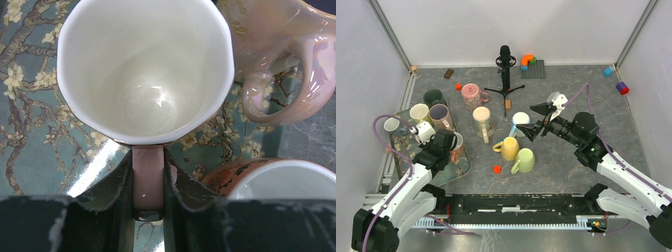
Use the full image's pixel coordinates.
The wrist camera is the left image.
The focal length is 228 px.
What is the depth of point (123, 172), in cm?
10.4
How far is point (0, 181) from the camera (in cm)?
21.1
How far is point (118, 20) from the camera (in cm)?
11.8
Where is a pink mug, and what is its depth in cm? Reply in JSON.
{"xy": [146, 68], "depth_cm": 15.2}
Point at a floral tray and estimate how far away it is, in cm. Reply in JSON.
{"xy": [4, 131], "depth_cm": 21.5}
